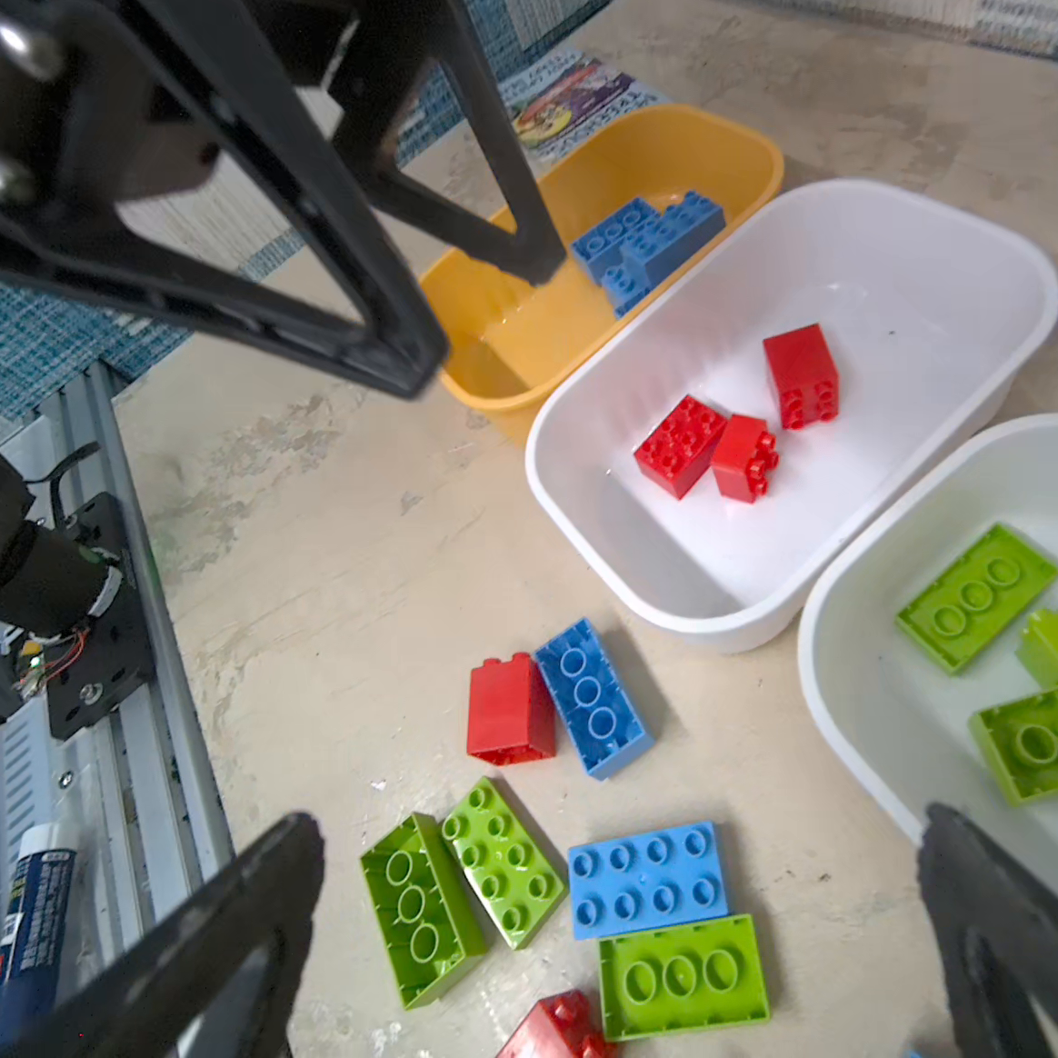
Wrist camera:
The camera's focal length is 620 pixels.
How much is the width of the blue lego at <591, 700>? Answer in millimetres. Approximately 31 mm.
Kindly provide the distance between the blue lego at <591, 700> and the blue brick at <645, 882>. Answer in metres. It comes to 0.077 m.
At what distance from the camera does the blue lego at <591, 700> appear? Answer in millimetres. I'd say 296 mm.
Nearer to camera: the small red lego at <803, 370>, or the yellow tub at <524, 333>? The small red lego, by the look of it.
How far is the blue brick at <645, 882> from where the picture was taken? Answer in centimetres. It's 24.8 cm away.
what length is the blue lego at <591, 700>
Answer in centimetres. That's around 6.7 cm.
